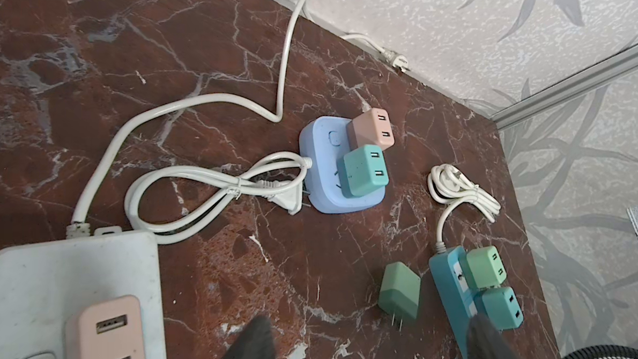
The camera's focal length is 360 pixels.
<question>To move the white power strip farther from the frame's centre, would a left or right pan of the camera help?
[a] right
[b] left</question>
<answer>[a] right</answer>
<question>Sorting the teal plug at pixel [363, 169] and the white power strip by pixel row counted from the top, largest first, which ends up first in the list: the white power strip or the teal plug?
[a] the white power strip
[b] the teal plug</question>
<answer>[a] the white power strip</answer>
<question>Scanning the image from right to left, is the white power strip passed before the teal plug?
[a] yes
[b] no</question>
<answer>[b] no</answer>
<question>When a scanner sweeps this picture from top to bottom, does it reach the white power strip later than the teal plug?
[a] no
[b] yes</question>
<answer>[b] yes</answer>
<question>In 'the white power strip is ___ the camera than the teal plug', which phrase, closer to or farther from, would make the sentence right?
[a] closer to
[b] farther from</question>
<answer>[a] closer to</answer>
